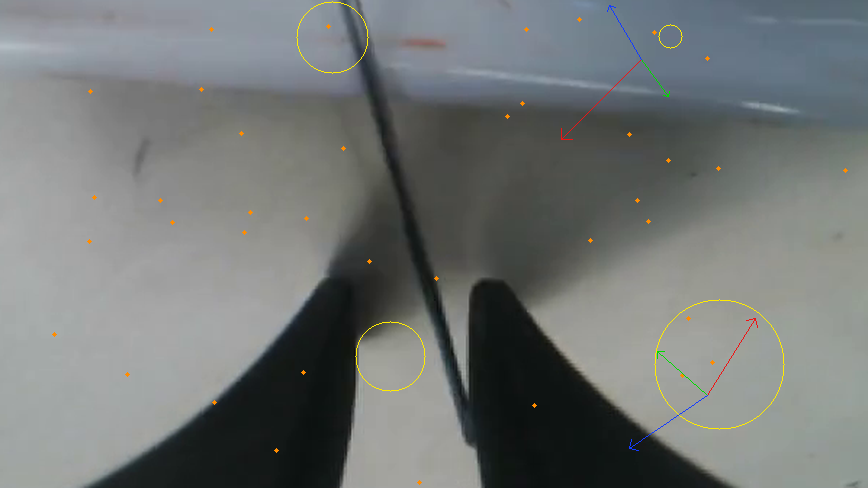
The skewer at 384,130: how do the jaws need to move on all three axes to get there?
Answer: 0.5 cm left, 3.5 cm up and 0.2 cm forward
